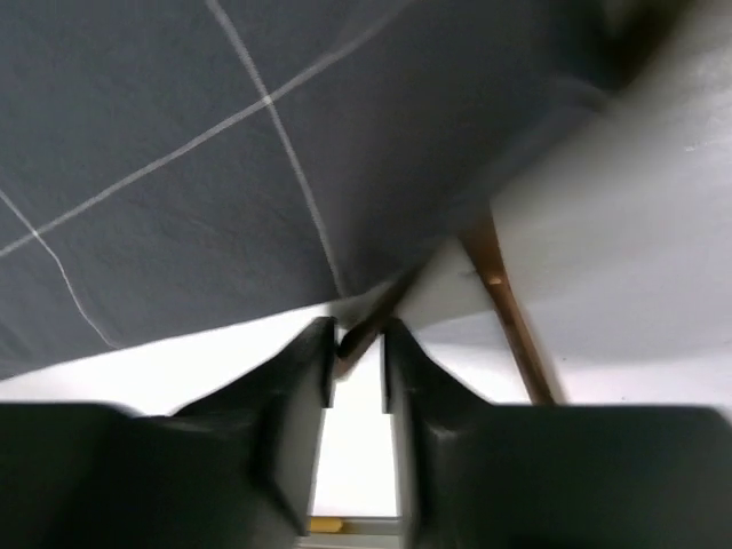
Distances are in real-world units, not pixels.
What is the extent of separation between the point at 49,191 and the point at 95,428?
128 mm

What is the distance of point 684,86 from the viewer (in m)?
0.09

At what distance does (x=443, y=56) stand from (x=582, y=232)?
0.06 metres

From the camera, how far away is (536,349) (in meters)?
0.14

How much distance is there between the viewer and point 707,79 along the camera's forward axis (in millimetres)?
84

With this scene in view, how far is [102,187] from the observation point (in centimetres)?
12.5

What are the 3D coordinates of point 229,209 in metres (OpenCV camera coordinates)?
(-0.038, -0.016, 0.117)

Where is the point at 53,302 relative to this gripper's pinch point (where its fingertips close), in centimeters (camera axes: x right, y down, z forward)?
(-11.1, -0.8, 1.1)

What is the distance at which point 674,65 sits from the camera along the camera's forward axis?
0.08 meters

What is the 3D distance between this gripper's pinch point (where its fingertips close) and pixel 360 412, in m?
0.06

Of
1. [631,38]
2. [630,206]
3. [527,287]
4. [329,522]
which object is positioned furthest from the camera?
[329,522]

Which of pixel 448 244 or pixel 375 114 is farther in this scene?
pixel 448 244

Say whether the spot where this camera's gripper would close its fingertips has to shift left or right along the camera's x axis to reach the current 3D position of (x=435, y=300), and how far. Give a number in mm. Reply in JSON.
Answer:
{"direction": "right", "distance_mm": 24}

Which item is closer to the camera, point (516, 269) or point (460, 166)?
point (460, 166)

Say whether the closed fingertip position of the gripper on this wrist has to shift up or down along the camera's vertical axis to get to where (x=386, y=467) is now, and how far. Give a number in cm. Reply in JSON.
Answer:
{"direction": "down", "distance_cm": 7.7}

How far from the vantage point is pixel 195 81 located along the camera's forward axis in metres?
0.10

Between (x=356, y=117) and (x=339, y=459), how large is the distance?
7.14 inches

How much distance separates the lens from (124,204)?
0.13 m

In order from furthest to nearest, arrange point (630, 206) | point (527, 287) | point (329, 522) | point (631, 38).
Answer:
point (329, 522), point (527, 287), point (630, 206), point (631, 38)

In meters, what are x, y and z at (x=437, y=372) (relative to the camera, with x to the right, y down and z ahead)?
(0.013, 0.022, 0.097)

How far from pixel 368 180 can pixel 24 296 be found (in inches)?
5.71

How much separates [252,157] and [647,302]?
0.11 m

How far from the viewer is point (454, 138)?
9.4cm

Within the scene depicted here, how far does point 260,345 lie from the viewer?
0.564ft

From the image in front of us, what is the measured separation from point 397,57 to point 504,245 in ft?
0.18

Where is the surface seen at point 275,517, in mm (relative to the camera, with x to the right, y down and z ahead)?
(-17, 42, 75)

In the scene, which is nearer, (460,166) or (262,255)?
(460,166)
